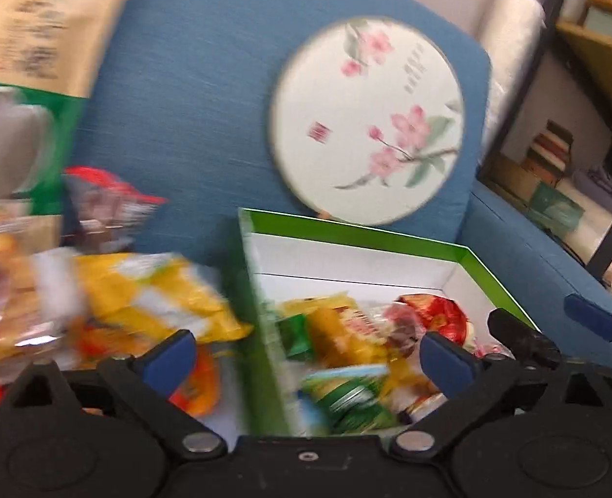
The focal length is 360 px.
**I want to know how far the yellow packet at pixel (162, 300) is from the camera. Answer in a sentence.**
Looking through the camera, the yellow packet at pixel (162, 300) is about 19.8 cm away.

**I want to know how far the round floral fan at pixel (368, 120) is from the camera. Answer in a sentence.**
Looking through the camera, the round floral fan at pixel (368, 120) is about 31.4 cm away.

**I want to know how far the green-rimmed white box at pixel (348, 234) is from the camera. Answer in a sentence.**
Looking through the camera, the green-rimmed white box at pixel (348, 234) is about 34.9 cm away.

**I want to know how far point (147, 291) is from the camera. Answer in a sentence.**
Looking through the camera, point (147, 291) is about 19.3 cm away.

